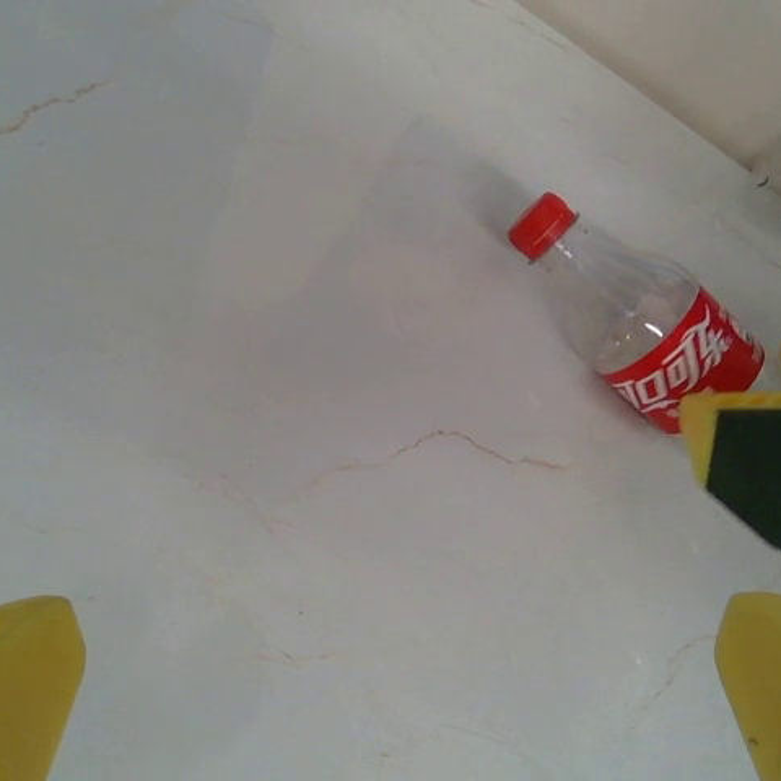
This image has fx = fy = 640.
### If the gripper had to move its fingertip point to the label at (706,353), what x, y, z displacement in m along the camera axes (x right, y down, z forward) would that be?
(0.143, -0.051, 0.195)

### How would the fingertips need to move, in m along the camera axes x right, y down, z forward, to reach the red-labelled bottle? Give x, y, z.
(0.113, -0.068, 0.199)

